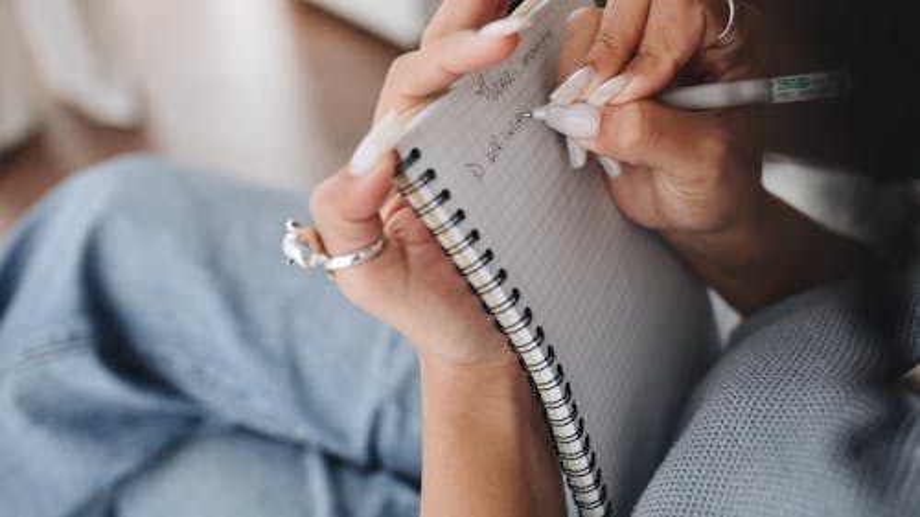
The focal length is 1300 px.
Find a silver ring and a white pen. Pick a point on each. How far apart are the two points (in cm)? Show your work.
Silver ring: pixel (315, 251), depth ≈ 45.6 cm
White pen: pixel (749, 91), depth ≈ 46.2 cm
Gap across the image ≈ 16.4 cm
Depth gap = 46.2 - 45.6 = 0.6 cm
Total distance = sqrt(gap across the image^2 + depth gap^2) = sqrt(16.4^2 + 0.6^2) = 16.4 cm
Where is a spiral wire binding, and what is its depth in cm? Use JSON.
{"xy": [517, 337], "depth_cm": 43.7}
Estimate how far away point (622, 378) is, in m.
0.496
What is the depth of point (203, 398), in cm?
63.3
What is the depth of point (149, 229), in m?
0.657
